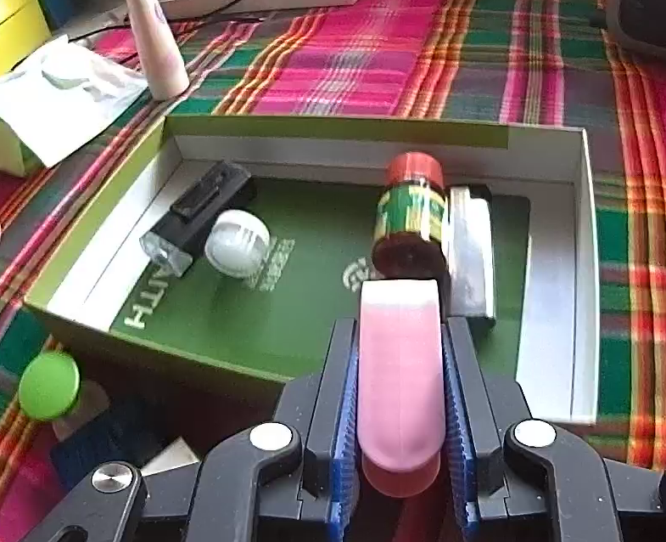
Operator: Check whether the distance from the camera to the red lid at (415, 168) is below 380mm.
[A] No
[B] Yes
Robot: B
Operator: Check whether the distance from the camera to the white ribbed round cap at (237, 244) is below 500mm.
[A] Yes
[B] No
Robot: A
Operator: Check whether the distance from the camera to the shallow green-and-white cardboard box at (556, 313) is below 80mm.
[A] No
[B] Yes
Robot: A
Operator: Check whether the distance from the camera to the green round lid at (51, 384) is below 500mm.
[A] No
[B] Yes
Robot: B
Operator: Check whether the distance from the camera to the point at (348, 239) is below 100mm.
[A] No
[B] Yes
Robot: A
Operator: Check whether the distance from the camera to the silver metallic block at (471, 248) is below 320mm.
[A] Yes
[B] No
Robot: A
